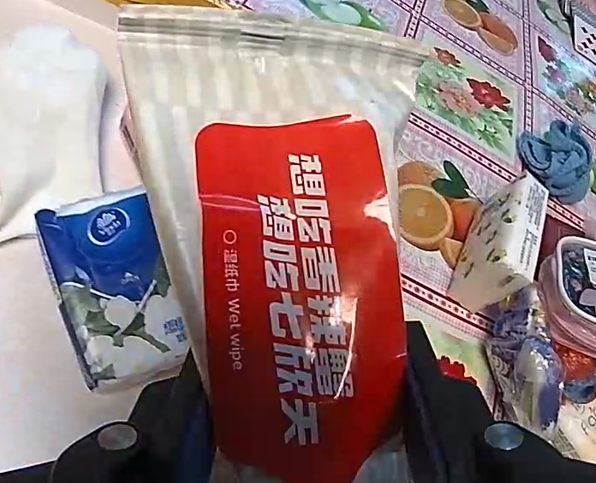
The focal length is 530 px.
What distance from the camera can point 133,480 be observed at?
7.5cm

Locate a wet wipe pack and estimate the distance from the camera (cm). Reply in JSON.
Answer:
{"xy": [284, 256], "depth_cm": 10.0}

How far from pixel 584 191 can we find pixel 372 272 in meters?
0.339

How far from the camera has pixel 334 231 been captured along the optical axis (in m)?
0.103

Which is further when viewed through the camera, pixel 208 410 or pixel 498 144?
pixel 498 144

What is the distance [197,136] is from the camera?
0.103 metres

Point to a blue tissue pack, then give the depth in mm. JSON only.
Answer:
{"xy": [109, 291], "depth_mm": 190}

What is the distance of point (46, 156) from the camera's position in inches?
8.21

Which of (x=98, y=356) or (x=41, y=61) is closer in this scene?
(x=98, y=356)

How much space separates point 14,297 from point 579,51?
599 millimetres

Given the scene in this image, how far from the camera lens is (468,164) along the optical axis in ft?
1.162

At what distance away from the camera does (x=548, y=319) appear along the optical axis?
10.32 inches

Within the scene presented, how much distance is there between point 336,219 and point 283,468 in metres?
0.051

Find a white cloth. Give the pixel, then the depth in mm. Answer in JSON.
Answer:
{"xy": [40, 137], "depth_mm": 208}

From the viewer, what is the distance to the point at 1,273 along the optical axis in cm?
19.9

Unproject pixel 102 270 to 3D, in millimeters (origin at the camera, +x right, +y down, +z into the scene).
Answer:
(-74, 12, 191)

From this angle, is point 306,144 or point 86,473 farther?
point 306,144

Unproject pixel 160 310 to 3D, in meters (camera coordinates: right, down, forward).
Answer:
(-0.052, 0.027, 0.196)

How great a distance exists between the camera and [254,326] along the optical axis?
98 mm

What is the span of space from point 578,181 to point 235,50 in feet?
1.086
